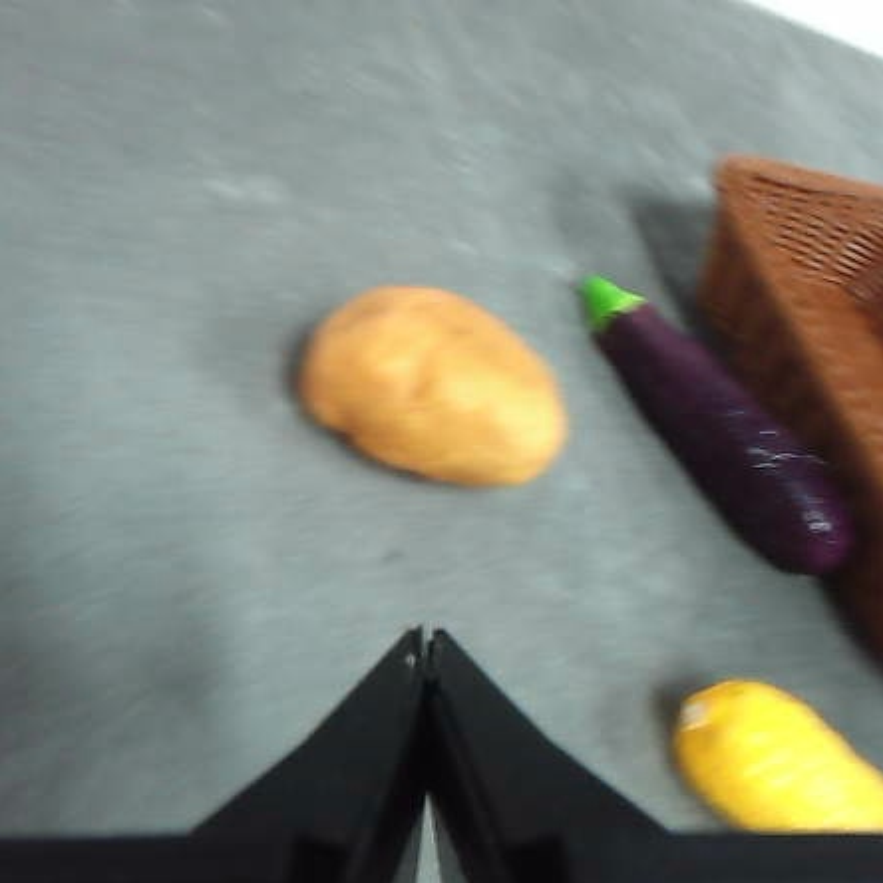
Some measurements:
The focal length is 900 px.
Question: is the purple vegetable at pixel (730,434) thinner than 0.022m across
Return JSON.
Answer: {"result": false}

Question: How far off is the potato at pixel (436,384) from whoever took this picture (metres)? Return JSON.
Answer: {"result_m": 0.287}

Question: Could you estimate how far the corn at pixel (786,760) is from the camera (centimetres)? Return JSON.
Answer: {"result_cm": 29.6}

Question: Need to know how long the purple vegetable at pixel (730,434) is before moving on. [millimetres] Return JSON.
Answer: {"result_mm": 169}

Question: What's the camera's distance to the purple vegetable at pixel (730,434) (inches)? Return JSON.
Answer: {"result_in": 14.9}

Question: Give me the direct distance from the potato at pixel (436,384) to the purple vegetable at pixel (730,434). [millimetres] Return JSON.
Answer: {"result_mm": 156}

